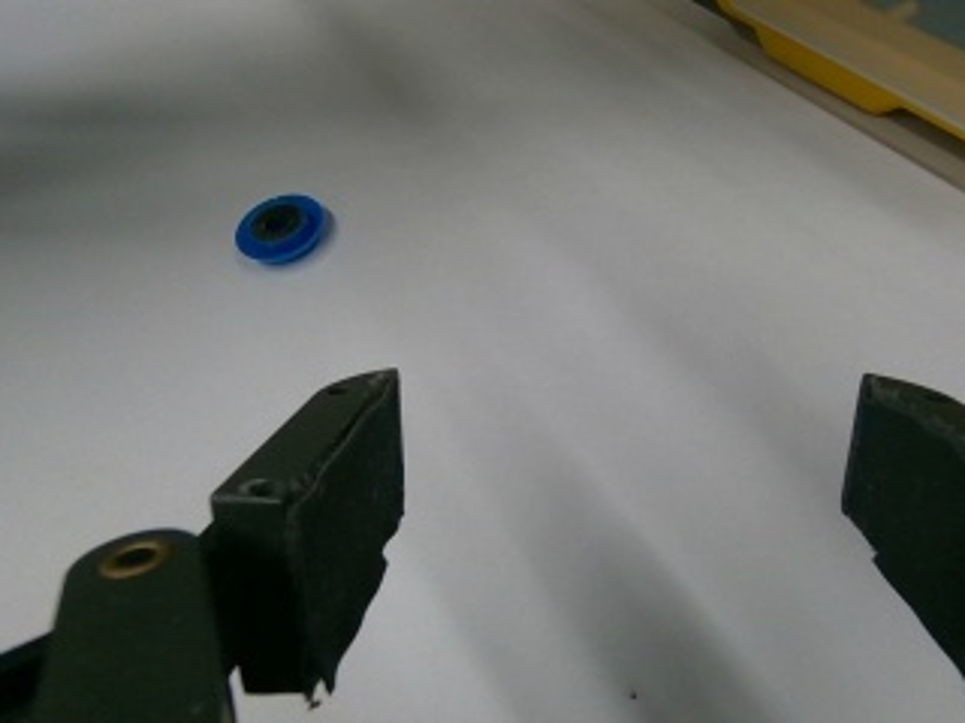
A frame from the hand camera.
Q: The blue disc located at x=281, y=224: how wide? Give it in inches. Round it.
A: 1 in
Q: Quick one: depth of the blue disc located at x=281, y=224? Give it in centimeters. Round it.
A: 22 cm
